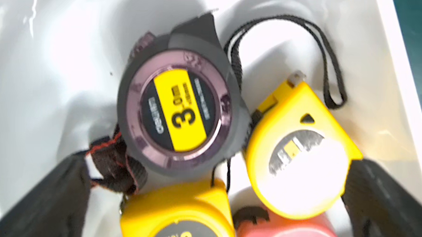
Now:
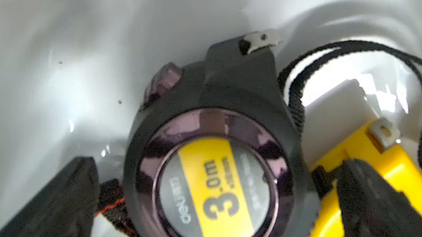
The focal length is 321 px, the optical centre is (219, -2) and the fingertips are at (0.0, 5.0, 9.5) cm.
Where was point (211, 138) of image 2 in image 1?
[175, 69]
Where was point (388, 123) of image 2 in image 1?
[301, 74]
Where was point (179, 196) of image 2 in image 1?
[155, 112]
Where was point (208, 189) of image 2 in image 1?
[174, 106]
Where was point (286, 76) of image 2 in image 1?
[228, 44]
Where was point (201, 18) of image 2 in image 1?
[168, 5]
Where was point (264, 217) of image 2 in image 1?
[212, 123]
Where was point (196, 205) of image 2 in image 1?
[167, 118]
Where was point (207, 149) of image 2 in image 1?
[173, 77]
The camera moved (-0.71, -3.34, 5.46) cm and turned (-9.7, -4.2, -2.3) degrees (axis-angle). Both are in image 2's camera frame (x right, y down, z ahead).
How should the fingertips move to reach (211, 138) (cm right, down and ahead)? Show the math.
Same point in image 1: (175, 69)
Lens distortion: small
With the camera's turn undone = (175, 69) rotated by (9.7, 4.2, 2.3) degrees = (198, 12)
Shift in y = 12 - 138 = -126 px
Pixels from centre = 12 - (-2) = 14 px
Depth = (focal length × move down - pixels from centre × move ahead) / shift = (321 × (-3.34) - 14 × 5.46) / (-126) = (-1072.14 - 76.44) / (-126) = -1148.58 / (-126) = 9.1 cm
Right of the camera ≈ -0.2 cm
Down from the camera ≈ 3.7 cm
From the fingertips = (right, down, depth) - fingertips = (-0.2, 3.7, 9.1) - (0.0, 5.0, 9.5) = (-0.2, -1.3, -0.4) cm
Between the fingers? maybe
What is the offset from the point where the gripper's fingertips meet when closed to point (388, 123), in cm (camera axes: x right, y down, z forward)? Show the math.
Same point in image 1: (301, 74)
Lens distortion: small
With the camera's turn undone = (301, 74) rotated by (9.7, 4.2, 2.3) degrees = (322, 23)
Shift in y = 23 - 123 = -100 px
Pixels from centre = 23 - (-2) = 25 px
Depth = (focal length × move down - pixels from centre × move ahead) / shift = (321 × (-3.34) - 25 × 5.46) / (-100) = (-1072.14 - 136.5) / (-100) = -1208.64 / (-100) = 12.1 cm
Right of the camera ≈ 6.4 cm
Down from the camera ≈ 4.4 cm
From the fingertips = (right, down, depth) - fingertips = (6.4, 4.4, 12.1) - (0.0, 5.0, 9.5) = (6.4, -0.6, 2.6) cm
Between the fingers? no
